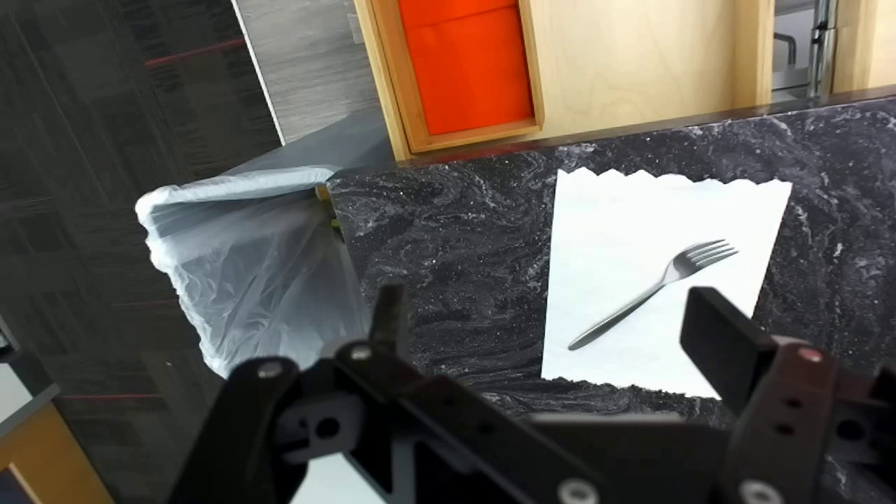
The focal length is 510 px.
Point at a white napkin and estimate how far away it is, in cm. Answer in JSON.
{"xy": [630, 219], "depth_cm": 48.2}
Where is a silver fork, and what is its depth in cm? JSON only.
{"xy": [704, 254], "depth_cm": 48.1}
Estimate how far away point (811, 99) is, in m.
0.433
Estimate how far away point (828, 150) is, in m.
0.421
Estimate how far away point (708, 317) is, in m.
0.146
